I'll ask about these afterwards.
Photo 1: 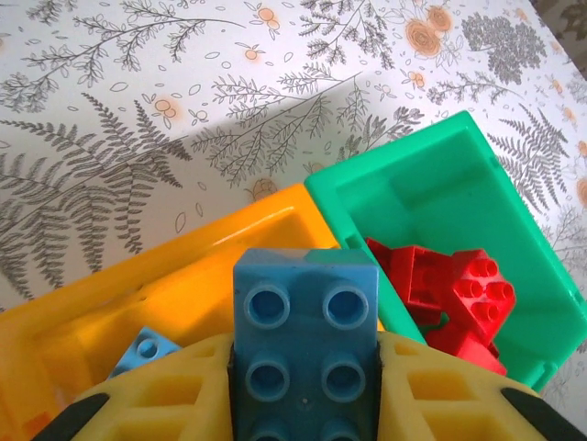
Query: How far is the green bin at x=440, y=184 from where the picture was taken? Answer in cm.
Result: 22.8
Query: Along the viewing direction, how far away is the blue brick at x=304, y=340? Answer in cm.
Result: 7.8
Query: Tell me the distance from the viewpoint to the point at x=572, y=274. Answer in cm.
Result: 32.2
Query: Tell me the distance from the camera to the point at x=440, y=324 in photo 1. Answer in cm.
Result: 22.4
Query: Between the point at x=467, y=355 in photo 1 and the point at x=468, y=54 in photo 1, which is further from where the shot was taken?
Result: point at x=468, y=54 in photo 1
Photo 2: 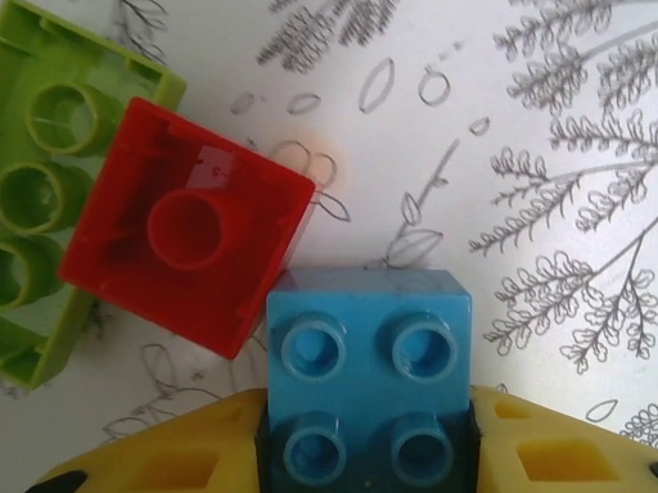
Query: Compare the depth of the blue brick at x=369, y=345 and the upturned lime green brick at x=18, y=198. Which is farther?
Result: upturned lime green brick
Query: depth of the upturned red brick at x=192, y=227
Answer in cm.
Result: 9.4
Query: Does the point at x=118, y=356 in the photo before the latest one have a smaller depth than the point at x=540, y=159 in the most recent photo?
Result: no
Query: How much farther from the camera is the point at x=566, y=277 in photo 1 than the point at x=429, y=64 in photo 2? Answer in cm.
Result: 10.1
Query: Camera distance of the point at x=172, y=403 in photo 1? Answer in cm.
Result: 7.2
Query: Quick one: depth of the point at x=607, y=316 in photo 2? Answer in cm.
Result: 9.9
